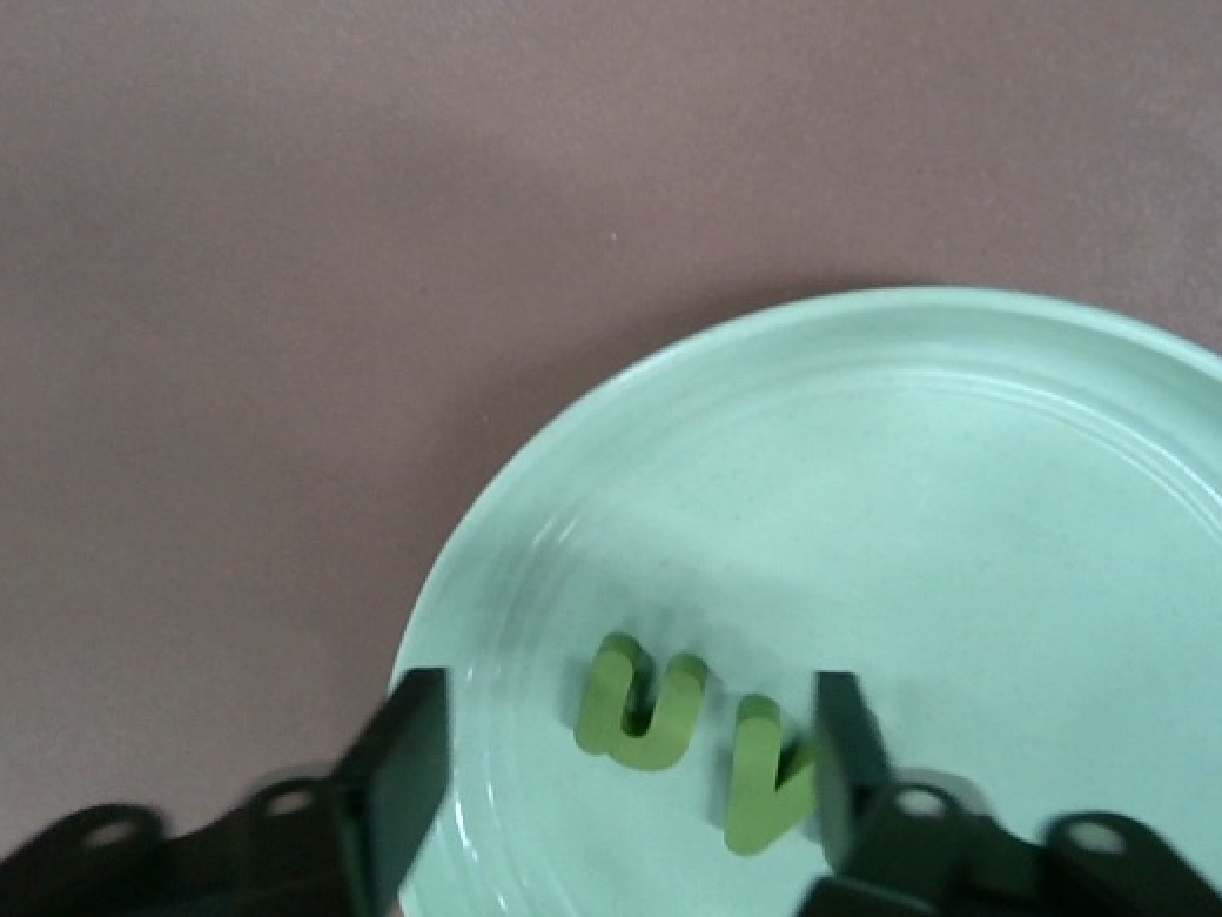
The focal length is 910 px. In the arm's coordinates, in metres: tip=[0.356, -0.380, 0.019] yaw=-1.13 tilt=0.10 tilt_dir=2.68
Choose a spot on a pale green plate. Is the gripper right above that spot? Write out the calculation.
Pale green plate: pixel (1110, 584)
Going straight down, the gripper lands at: (642, 699)
Gap right in the picture ~ 0.091 m
Gap up in the picture ~ 0.024 m
Picture right, in the arm's axes = (cos(yaw), sin(yaw)) = (cos(-1.13), sin(-1.13)) = (0.427, -0.904)
Picture up, in the arm's axes = (-sin(yaw), cos(yaw)) = (0.904, 0.427)
Move = gap right * picture right + gap up * picture up = 0.091 * (0.427, -0.904) + 0.024 * (0.904, 0.427) = (0.061, -0.072) m
Target = tip + move = (0.356, -0.380) + (0.061, -0.072) = (0.417, -0.452) m
Length of the move = sqrt(0.061**2 + (-0.072)**2) = 0.094 m
Lined up (within 0.02 m)? 0.094 >= 0.02, so no
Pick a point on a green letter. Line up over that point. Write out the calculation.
Green letter: pixel (649, 741)
Going straight down, the gripper lands at: (642, 699)
Gap right in the picture ~ 0.002 m
Gap up in the picture ~ -0.008 m
Picture right, in the arm's axes = (cos(yaw), sin(yaw)) = (cos(-1.13), sin(-1.13)) = (0.427, -0.904)
Picture up, in the arm's axes = (-sin(yaw), cos(yaw)) = (0.904, 0.427)
Move = gap right * picture right + gap up * picture up = 0.002 * (0.427, -0.904) + (-0.008) * (0.904, 0.427) = (-0.006, -0.005) m
Target = tip + move = (0.356, -0.380) + (-0.006, -0.005) = (0.350, -0.385) m
Length of the move = sqrt((-0.006)**2 + (-0.005)**2) = 0.008 m
Lined up before moving (within 0.02 m)? 0.008 < 0.02, so yes
